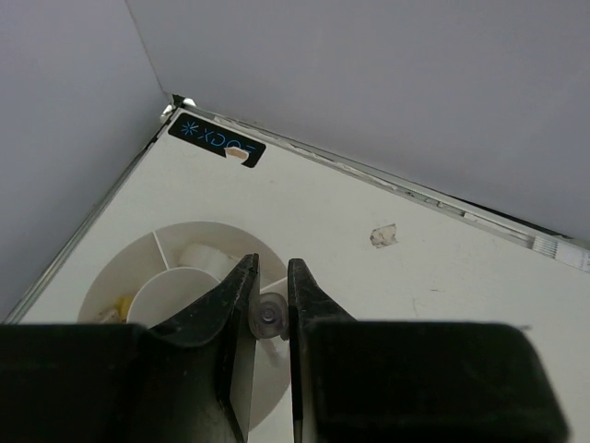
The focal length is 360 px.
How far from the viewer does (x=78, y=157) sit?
365 millimetres

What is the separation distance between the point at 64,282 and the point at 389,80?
34.4 cm

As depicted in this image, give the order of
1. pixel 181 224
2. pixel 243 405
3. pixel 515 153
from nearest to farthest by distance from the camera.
pixel 243 405 → pixel 181 224 → pixel 515 153

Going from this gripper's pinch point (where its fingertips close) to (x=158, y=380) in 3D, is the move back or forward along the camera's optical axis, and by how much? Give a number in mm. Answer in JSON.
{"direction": "back", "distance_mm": 104}

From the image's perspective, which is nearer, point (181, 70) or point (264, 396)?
point (264, 396)

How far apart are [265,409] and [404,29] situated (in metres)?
0.273

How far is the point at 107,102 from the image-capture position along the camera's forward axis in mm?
371

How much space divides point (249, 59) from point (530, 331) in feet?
1.191

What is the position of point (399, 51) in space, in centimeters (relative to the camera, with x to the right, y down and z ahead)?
(8.6, -13.4, 27.7)

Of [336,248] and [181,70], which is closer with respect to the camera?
[336,248]

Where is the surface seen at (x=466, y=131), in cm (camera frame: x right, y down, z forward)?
(15.9, -8.3, 31.9)

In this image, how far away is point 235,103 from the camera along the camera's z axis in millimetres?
412

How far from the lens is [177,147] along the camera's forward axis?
0.399m

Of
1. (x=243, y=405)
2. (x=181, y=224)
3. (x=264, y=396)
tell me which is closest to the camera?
(x=243, y=405)

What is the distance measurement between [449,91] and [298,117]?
0.156m

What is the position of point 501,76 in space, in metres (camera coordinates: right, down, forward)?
(0.157, -0.109, 0.264)

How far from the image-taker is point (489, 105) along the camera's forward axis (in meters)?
0.288

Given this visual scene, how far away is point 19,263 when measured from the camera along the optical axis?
0.345 metres

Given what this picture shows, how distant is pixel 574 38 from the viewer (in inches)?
8.79

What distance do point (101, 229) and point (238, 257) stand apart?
0.175m

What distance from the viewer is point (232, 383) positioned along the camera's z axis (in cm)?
7.9

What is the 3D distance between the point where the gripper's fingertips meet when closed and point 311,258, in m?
0.202

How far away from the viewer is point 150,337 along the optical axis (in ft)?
0.134

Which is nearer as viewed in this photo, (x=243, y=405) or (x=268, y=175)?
(x=243, y=405)

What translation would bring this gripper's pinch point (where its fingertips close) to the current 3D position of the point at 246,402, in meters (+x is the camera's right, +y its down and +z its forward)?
(-0.007, 0.034, -0.046)

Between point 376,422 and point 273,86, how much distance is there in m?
0.370

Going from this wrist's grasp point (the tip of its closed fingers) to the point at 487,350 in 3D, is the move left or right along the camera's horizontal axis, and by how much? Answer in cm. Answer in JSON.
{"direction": "right", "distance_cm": 2.4}
